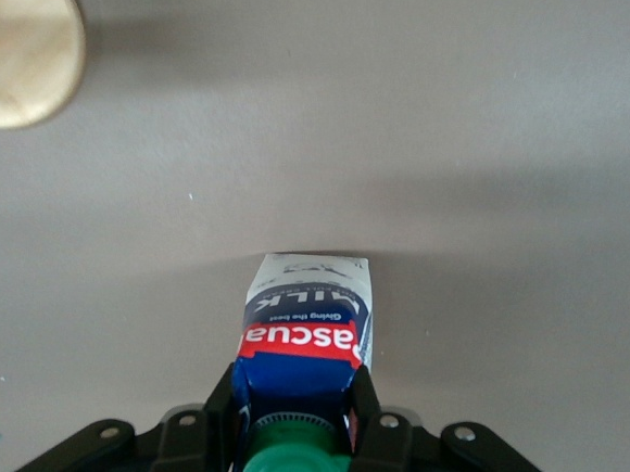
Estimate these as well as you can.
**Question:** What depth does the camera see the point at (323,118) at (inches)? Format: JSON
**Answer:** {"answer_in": 11.9}

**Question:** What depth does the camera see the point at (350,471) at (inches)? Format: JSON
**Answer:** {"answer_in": 3.5}

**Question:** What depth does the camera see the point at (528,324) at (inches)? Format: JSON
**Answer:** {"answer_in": 12.7}

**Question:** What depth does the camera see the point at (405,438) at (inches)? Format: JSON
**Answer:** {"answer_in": 4.3}

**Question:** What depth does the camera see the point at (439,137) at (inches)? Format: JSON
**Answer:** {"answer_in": 11.8}

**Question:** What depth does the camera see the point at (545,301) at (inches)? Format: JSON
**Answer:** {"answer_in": 12.5}

